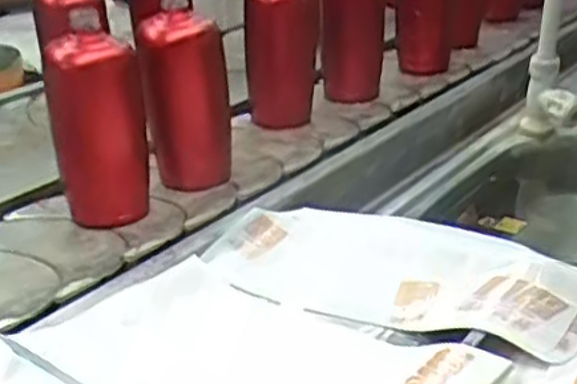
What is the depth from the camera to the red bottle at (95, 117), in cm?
76.0
